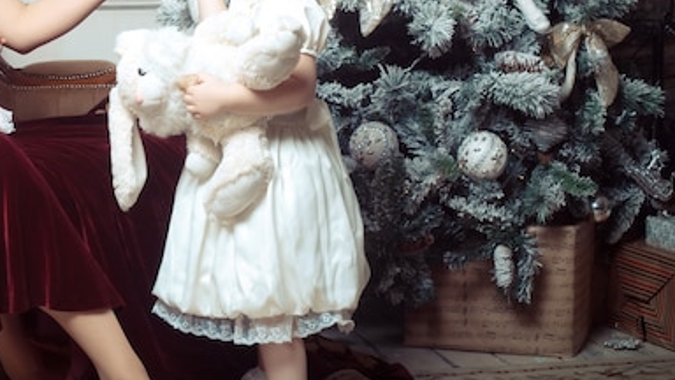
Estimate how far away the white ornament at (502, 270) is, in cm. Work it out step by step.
Endpoints: (502, 244), (504, 290)
Actual span ~ 11.2 cm
Span in the image = sqrt((504 - 502)**2 + (290 - 244)**2) = 46 px
Focal length ~ 1280 px
Depth = focal length * actual span / span in the image = 1280 * 11.2 / 46 = 311.7 cm
